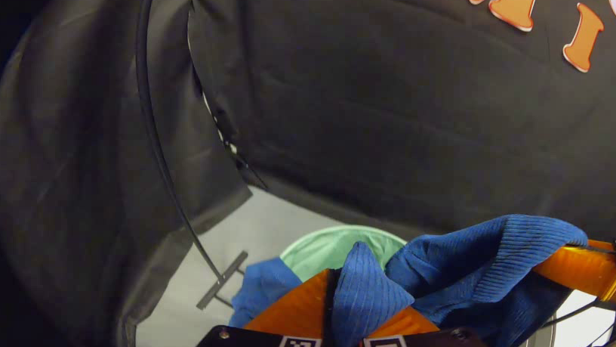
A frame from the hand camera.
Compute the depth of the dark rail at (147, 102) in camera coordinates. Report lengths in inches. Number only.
10.5
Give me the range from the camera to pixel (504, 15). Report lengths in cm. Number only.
32.4
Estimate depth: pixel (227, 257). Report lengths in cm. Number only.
78.5
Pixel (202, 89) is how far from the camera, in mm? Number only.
753
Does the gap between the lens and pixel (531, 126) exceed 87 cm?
nope
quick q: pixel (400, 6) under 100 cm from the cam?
yep
